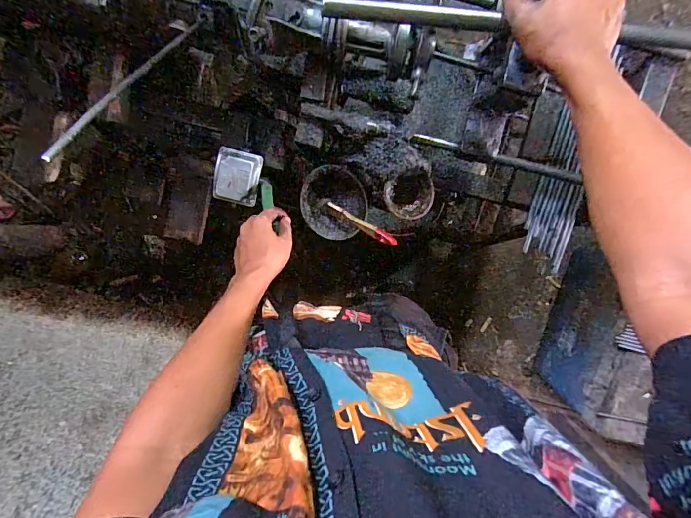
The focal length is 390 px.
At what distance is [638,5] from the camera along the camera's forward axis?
1277 mm

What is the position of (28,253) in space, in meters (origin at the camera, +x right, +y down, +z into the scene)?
(-0.982, -0.018, 1.214)

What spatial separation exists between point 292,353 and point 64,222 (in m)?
1.254

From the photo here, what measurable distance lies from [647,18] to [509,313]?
4.129ft

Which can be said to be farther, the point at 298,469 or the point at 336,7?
the point at 336,7

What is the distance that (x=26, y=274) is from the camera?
118.6 cm

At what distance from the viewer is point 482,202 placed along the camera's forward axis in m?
0.704

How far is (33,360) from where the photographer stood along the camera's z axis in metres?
0.864

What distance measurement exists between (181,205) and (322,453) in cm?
100.3

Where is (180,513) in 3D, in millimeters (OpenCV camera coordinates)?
(-101, 156, 240)

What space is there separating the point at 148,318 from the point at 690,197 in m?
1.314

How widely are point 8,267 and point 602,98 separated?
1489 millimetres

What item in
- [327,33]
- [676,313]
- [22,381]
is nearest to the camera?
[676,313]

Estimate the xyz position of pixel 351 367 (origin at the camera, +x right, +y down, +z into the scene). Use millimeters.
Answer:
(6, 100, 360)

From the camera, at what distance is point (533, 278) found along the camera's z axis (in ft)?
2.264

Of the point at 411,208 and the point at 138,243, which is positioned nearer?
the point at 411,208

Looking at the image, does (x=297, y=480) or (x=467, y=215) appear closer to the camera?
(x=297, y=480)

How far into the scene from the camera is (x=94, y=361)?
92.9 centimetres

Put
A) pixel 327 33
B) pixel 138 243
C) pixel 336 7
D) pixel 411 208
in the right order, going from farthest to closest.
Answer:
pixel 138 243, pixel 411 208, pixel 327 33, pixel 336 7

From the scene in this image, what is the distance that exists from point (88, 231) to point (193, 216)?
0.430 meters

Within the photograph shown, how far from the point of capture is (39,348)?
907 mm

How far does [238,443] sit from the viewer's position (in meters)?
0.315

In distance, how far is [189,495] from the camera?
267 mm
